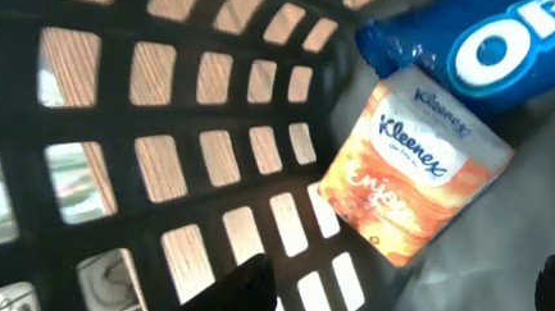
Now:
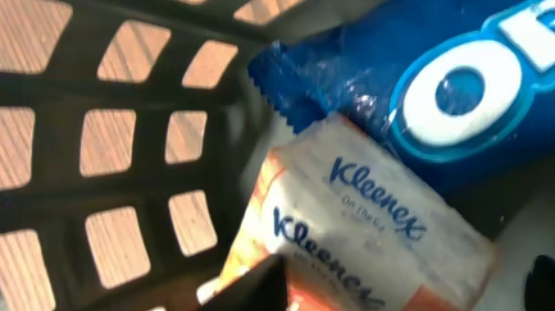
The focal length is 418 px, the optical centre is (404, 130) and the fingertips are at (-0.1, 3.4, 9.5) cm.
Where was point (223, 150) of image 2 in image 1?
[319, 96]
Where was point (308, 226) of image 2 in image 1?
[403, 124]
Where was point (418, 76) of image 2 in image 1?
[465, 41]
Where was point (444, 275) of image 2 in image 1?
[481, 156]
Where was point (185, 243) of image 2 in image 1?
[299, 156]
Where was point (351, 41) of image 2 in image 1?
[422, 19]
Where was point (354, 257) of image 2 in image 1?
[430, 143]
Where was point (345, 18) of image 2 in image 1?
[411, 6]
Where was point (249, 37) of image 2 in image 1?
[347, 17]
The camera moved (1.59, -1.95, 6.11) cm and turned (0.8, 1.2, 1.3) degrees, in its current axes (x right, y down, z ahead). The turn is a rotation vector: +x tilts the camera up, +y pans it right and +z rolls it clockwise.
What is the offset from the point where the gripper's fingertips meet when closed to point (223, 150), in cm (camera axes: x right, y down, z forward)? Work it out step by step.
Same point in image 1: (319, 96)
Lens distortion: small
Without the rotation = (319, 96) rotated by (-0.8, -1.2, -1.3) degrees = (309, 104)
Parallax in x = 309 - 223 = 86 px
Pixels from centre = 309 - 404 = -95 px
Depth = (focal length * move right - pixels from centre * move ahead) / parallax = (418 * 1.59 - (-95) * 6.11) / 86 = (664.62 - (-580.45)) / 86 = 1245.07 / 86 = 14.5 cm
Right of the camera = (x - centre x) * depth / focal length = (223 - 404) * 14.5 / 418 = -6.3 cm
Down from the camera = (y - centre y) * depth / focal length = (150 - 130) * 14.5 / 418 = 0.7 cm
From the fingertips = (right, down, depth) - fingertips = (-6.3, 0.7, 14.5) - (-0.1, 3.4, 9.5) = (-6.2, -2.7, 5.0) cm
Is that point where the fingertips would close? no
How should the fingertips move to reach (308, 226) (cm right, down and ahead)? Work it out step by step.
Same point in image 1: (403, 124)
Lens distortion: small
Without the rotation = (403, 124) rotated by (-0.8, -1.2, -1.3) degrees = (394, 130)
Parallax in y = 130 - 226 = -96 px
Pixels from centre = 130 - 130 = 0 px
Depth = (focal length * move down - pixels from centre * move ahead) / parallax = (418 * (-1.95) - 0 * 6.11) / (-96) = (-815.1 - 0) / (-96) = -815.1 / (-96) = 8.5 cm
Right of the camera = (x - centre x) * depth / focal length = (308 - 404) * 8.5 / 418 = -2.0 cm
Down from the camera = (y - centre y) * depth / focal length = (226 - 130) * 8.5 / 418 = 2.0 cm
From the fingertips = (right, down, depth) - fingertips = (-2.0, 2.0, 8.5) - (-0.1, 3.4, 9.5) = (-1.9, -1.4, -1.0) cm
Is that point where the fingertips would close? maybe
